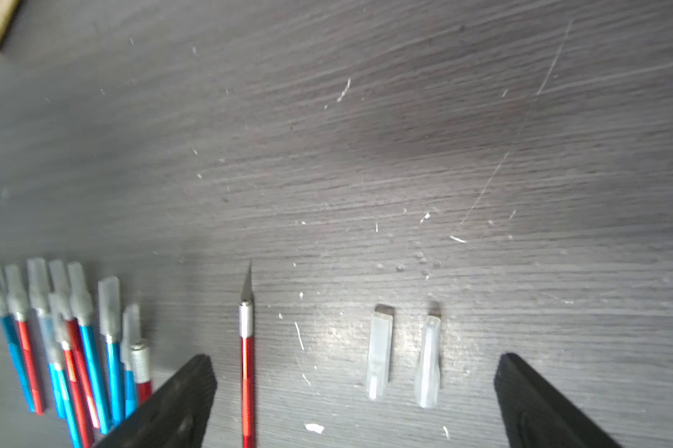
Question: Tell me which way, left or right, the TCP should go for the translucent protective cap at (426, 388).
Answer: I'm going with right.

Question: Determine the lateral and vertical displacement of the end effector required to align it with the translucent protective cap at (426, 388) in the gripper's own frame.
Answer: You'd move 3.2 centimeters to the right and 6.4 centimeters down.

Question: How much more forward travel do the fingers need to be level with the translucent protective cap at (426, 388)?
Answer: Roughly 3.5 centimeters.

